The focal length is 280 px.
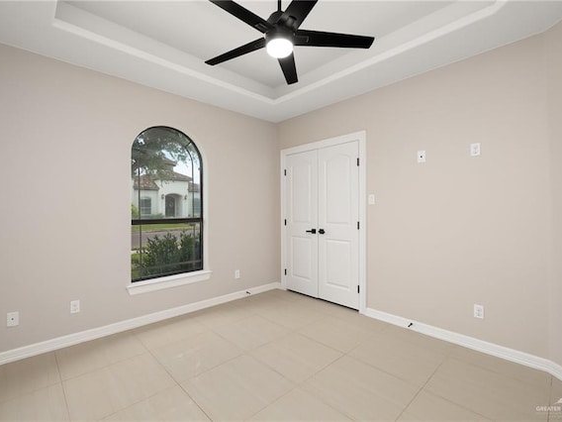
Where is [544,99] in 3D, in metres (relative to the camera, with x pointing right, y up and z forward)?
(2.07, 0.87, 2.23)

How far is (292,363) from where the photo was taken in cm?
232

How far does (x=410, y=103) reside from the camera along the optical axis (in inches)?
117

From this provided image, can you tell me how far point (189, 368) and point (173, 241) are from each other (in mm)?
1634

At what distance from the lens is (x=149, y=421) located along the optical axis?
166 cm

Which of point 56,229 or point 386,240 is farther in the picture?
point 386,240

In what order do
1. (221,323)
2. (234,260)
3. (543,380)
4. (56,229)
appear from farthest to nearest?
(234,260)
(221,323)
(56,229)
(543,380)

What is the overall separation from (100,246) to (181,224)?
0.94 metres

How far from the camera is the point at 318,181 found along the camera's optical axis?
3885 millimetres

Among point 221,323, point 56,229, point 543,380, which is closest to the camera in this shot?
point 543,380

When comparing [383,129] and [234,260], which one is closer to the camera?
[383,129]

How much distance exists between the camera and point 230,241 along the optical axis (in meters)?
3.86

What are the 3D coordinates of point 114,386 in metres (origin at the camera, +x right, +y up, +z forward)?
(-1.20, -1.26, 1.99)

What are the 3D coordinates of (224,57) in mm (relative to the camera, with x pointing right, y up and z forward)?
(-447, 1198, 2184)

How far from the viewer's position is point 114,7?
2282mm

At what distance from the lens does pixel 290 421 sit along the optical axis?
66.3 inches

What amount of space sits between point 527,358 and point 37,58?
15.9ft

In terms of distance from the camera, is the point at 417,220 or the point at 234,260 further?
the point at 234,260

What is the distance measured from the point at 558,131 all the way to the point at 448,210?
0.96 metres

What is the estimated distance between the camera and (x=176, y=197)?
3.46 m

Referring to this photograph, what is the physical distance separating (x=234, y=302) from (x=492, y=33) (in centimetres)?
382

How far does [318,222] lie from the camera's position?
3.91 m

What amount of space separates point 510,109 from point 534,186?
68 centimetres
